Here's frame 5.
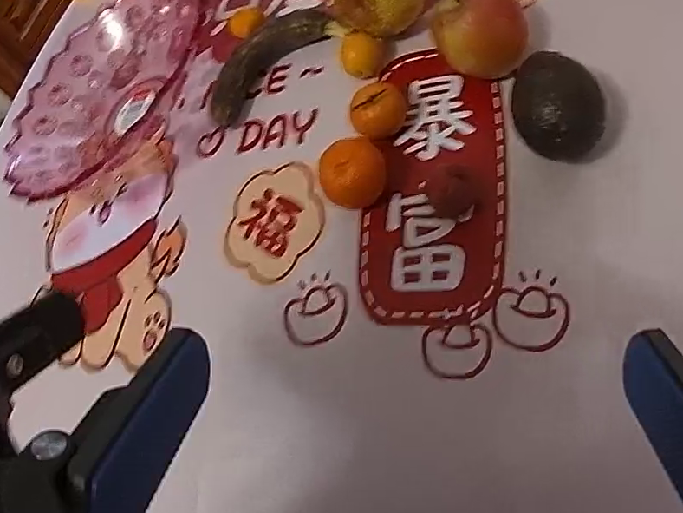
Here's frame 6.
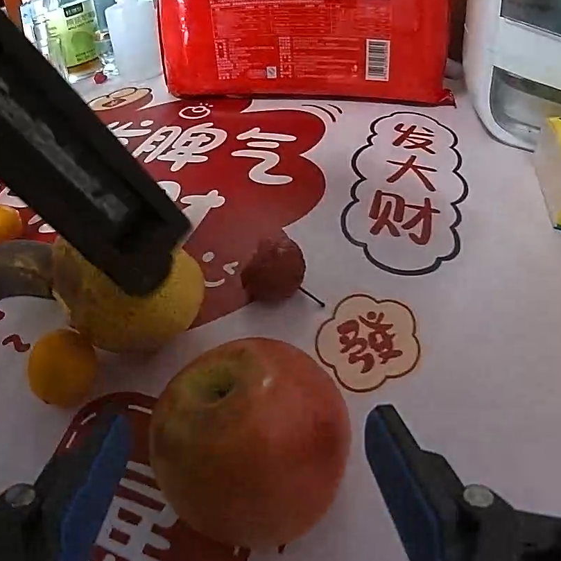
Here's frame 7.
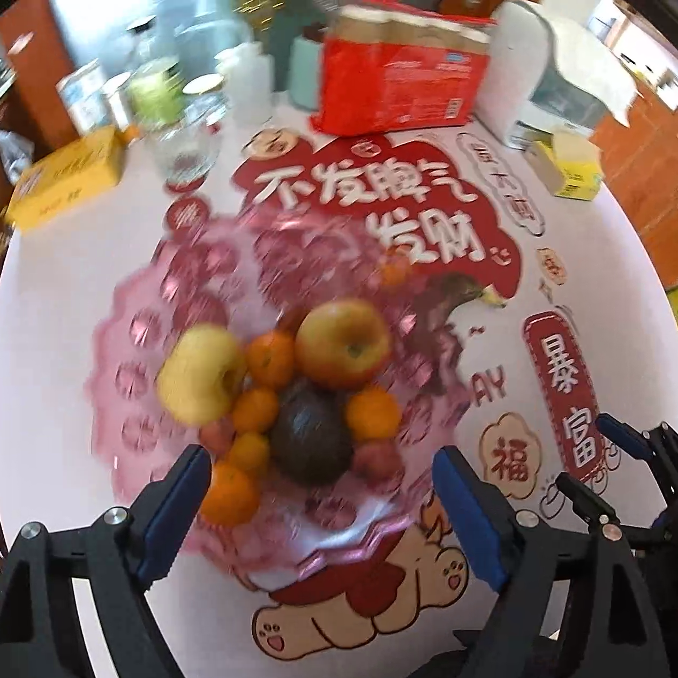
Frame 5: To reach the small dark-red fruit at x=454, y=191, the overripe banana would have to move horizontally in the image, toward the right.
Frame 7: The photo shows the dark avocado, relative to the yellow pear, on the right.
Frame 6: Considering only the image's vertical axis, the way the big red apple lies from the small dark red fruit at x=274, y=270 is down.
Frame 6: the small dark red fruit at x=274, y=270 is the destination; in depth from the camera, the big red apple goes farther
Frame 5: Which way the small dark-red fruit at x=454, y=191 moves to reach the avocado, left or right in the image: right.
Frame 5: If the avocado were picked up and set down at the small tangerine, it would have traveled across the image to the left.
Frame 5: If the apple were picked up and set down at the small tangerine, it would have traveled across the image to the left.
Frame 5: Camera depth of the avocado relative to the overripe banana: closer.
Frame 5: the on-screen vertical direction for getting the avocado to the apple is up
